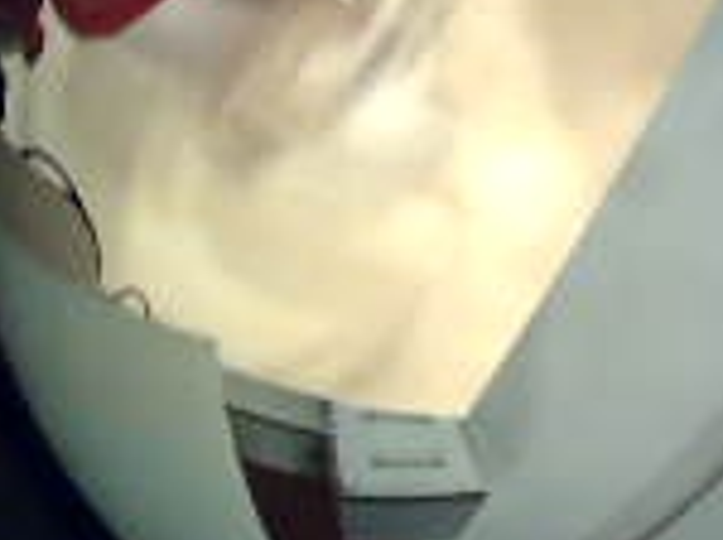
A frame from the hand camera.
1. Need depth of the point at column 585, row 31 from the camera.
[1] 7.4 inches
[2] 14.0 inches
[1] 7.4 inches
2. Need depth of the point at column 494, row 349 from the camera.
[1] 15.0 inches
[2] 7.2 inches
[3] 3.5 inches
[1] 15.0 inches
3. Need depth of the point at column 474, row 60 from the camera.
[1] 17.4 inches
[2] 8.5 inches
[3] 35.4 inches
[2] 8.5 inches
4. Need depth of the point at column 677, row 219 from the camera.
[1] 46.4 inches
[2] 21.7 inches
[2] 21.7 inches
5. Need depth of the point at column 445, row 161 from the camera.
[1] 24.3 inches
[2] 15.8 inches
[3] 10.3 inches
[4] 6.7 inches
[3] 10.3 inches
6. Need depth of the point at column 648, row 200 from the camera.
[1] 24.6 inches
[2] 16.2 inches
[1] 24.6 inches
